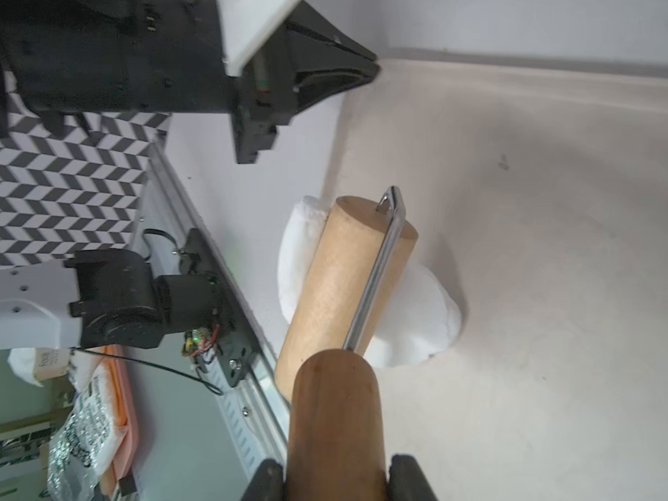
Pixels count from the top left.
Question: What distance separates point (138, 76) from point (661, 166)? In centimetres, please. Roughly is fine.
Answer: approx. 25 cm

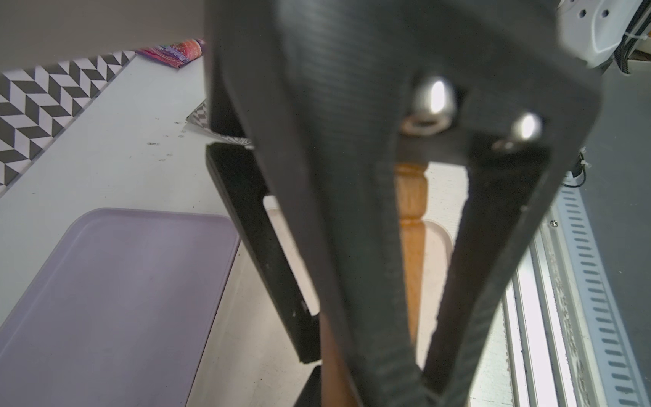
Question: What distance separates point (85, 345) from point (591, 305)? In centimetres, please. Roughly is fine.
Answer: approx. 58 cm

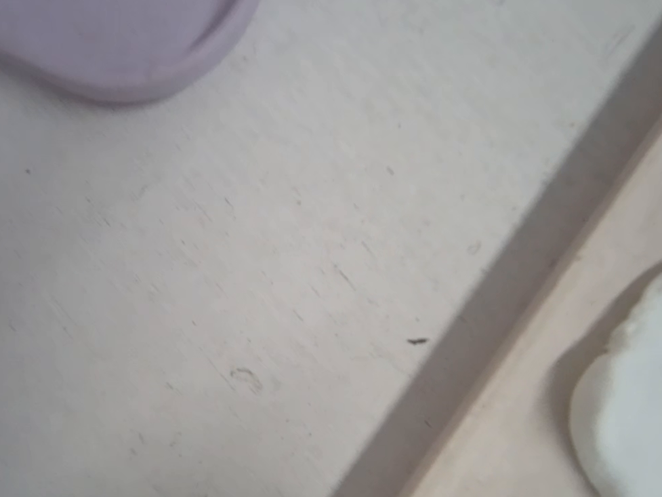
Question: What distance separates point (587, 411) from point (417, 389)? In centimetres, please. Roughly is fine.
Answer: approx. 4 cm

